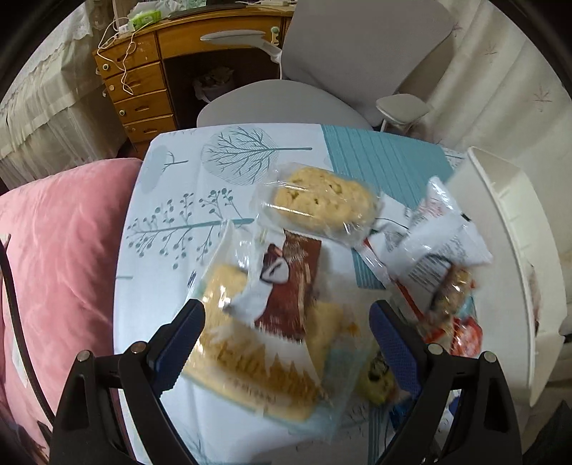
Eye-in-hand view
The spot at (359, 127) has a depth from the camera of 567mm.
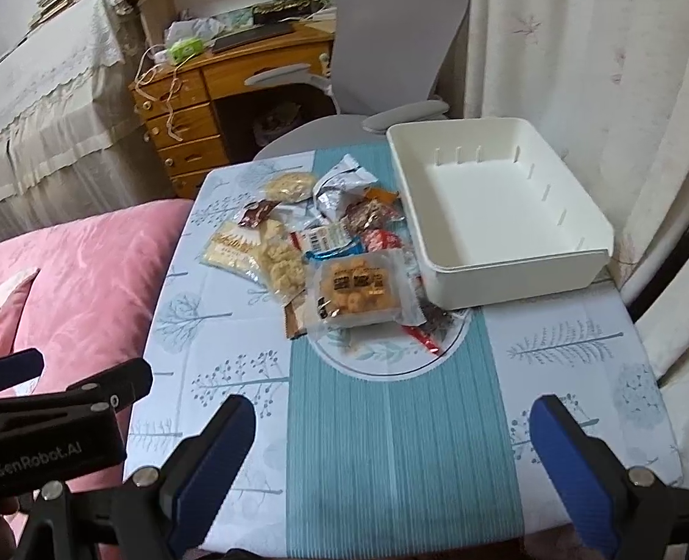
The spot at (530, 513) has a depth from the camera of 278mm.
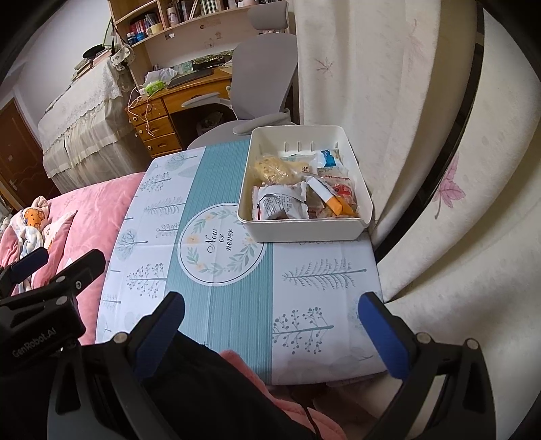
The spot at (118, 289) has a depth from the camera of 404mm.
